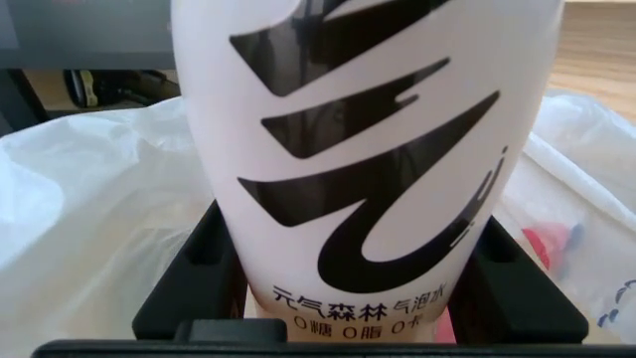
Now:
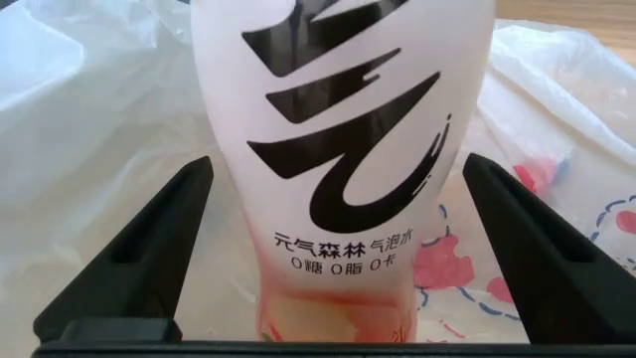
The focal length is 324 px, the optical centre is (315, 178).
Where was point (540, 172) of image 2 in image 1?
[550, 236]
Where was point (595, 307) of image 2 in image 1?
on the gripper
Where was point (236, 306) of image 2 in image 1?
out of view
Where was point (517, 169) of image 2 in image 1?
[526, 233]
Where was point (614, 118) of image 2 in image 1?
[627, 188]
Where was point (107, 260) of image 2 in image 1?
on the gripper
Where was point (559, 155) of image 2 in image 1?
[572, 220]
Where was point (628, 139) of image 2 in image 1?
out of view
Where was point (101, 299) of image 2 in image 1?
on the gripper
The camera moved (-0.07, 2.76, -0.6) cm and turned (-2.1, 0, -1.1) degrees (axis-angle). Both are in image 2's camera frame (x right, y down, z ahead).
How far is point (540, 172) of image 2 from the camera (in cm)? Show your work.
Same point in image 1: (550, 236)
Lens distortion: small
With the camera's turn undone = (550, 236) rotated by (2.1, 0, 1.1) degrees = (548, 228)
Parallax in y = 228 − 172 = 56 px
Pixels from centre = 228 − 178 = 50 px
Depth = (focal length × move down − pixels from centre × move ahead) / parallax = (324 × 2.76 − 50 × (-0.6)) / 56 = (894.24 − (-30)) / 56 = 924.24 / 56 = 16.5 cm
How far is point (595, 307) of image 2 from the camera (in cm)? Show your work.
Same point in image 1: it moves with the camera, so can't triangulate
Estimated depth ≈ 6.3 cm
